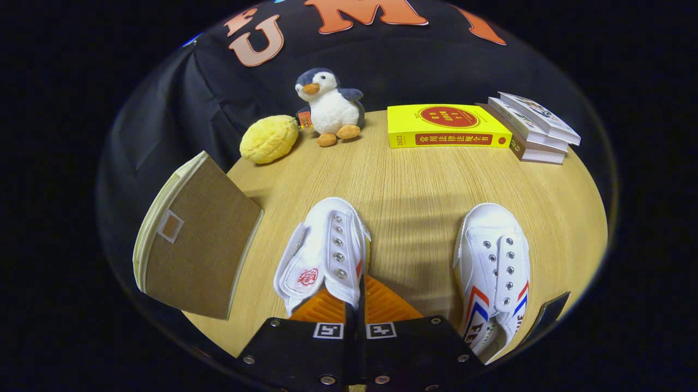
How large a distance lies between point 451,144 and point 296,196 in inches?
12.05

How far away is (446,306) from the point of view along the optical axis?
0.137m

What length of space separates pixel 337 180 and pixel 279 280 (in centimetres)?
21.8

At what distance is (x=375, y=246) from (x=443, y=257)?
0.081 metres

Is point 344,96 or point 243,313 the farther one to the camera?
point 344,96

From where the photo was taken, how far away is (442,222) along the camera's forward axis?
0.204m

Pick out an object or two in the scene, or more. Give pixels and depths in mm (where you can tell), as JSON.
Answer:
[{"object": "plush penguin", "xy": [329, 106], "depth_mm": 328}, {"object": "brown fabric storage box", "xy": [196, 239]}, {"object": "yellow bun-shaped toy", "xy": [269, 139], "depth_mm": 358}, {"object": "thick yellow book", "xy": [446, 126], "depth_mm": 272}, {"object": "wooden table", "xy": [414, 179], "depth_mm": 262}]

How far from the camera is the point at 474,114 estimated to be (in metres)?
0.285

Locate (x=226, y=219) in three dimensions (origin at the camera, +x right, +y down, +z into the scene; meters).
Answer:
(-0.195, 0.028, 0.218)

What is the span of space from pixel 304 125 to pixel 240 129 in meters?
0.632

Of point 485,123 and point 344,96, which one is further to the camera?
point 344,96

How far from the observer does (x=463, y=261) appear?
140 mm

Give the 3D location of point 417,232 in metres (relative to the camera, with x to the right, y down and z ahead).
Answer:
(0.075, 0.041, 0.205)

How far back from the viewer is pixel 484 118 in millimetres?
268

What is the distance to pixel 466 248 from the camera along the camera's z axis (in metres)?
0.144

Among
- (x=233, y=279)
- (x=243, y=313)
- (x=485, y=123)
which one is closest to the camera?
(x=243, y=313)

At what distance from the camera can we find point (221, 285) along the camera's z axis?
0.184m

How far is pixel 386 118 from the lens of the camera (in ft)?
1.351
